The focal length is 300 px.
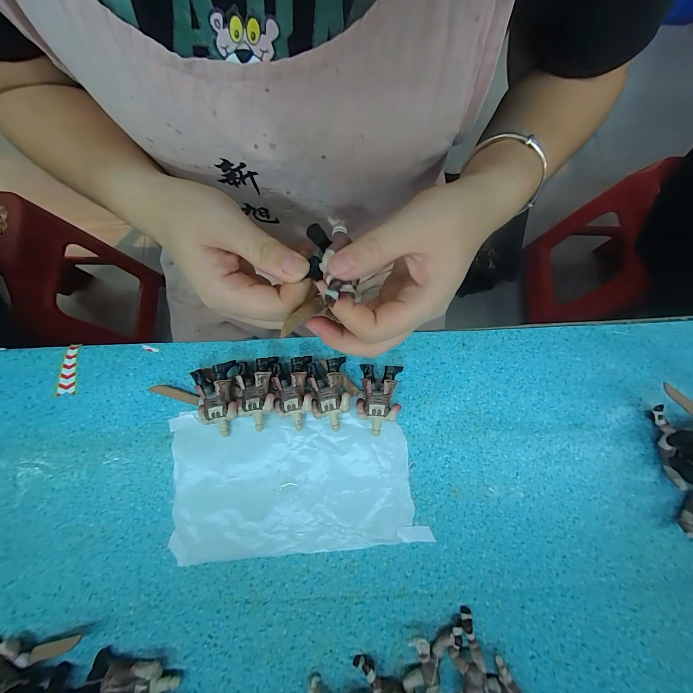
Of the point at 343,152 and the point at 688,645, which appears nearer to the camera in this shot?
the point at 343,152

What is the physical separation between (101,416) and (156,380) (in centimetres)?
5.3

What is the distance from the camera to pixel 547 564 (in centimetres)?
23.5

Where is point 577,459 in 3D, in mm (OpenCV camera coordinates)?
(197, 97, 253)

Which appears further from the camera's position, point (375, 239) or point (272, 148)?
point (272, 148)

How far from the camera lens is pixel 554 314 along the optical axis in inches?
34.50

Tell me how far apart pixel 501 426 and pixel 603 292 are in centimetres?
65.5

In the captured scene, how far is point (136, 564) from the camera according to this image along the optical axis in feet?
0.770

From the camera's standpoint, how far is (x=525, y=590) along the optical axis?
231mm

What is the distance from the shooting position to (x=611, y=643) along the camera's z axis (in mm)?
222

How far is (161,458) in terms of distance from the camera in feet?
0.835

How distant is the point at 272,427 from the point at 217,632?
15.3cm

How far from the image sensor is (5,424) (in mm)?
257

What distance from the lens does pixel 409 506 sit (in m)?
0.245

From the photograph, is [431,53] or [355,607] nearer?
[431,53]

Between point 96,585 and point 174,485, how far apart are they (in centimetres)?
8.7

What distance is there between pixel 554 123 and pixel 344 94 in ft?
0.531

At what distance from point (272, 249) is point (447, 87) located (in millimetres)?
137

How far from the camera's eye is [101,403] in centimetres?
26.3

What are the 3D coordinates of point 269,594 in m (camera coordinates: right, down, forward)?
(-0.060, 0.194, 0.231)

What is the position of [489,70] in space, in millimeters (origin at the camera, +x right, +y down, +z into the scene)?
(83, -161, 173)

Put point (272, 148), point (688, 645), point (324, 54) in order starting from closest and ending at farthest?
point (324, 54) → point (272, 148) → point (688, 645)

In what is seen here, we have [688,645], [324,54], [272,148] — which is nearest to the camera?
[324,54]
